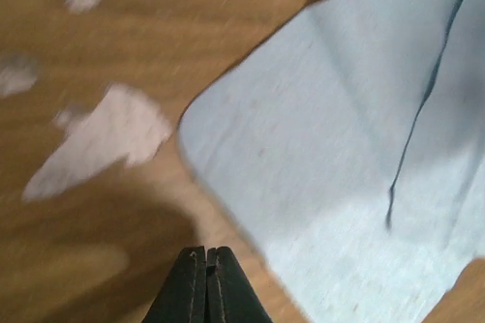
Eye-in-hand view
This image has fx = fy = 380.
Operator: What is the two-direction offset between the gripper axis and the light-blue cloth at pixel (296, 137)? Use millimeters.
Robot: 25 mm right, then 25 mm up
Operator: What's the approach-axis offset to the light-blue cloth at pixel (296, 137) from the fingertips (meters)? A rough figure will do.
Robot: 0.03 m
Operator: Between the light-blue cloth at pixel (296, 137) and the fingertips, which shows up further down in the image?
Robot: the fingertips
